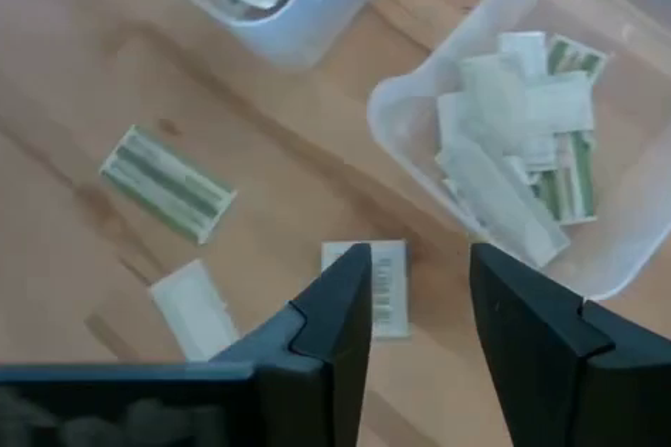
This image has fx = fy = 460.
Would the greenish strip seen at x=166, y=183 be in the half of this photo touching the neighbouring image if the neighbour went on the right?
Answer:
no
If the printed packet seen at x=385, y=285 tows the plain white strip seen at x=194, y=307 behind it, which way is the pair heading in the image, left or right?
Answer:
right
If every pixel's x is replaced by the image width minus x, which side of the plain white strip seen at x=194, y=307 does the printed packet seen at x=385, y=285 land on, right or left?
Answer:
left
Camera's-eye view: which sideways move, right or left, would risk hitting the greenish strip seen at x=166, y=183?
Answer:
left
